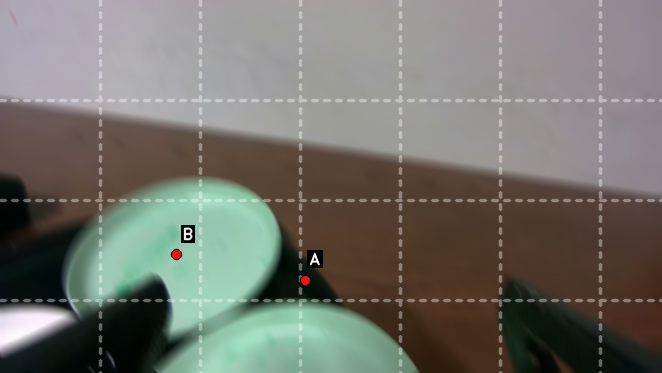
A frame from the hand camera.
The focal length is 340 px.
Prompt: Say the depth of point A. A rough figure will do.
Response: 310 mm

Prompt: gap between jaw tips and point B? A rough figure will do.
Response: 267 mm

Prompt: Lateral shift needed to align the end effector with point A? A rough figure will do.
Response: 22 mm left

